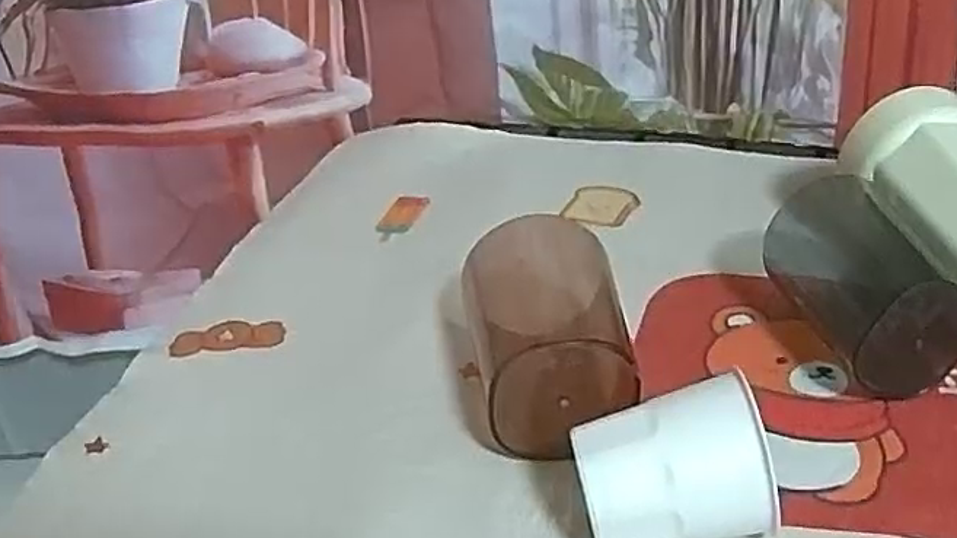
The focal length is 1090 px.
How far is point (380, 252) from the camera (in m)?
0.586
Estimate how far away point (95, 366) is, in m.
1.053
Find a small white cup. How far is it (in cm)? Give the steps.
Pixel: (675, 471)
Edge pixels: (583, 494), (768, 447)
Span in the image = √((768 - 583)² + (494 - 447)²) = 191 px
True span ≈ 6.6 cm
Depth = focal length · true span / span in the image = 1090 · 6.6 / 191 = 37.7 cm
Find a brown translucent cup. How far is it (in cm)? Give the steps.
Pixel: (536, 282)
Edge pixels: (476, 351), (625, 320)
Span in the image = √((625 - 476)² + (351 - 320)²) = 152 px
True span ≈ 6.1 cm
Depth = focal length · true span / span in the image = 1090 · 6.1 / 152 = 43.7 cm
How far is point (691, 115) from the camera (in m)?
0.865
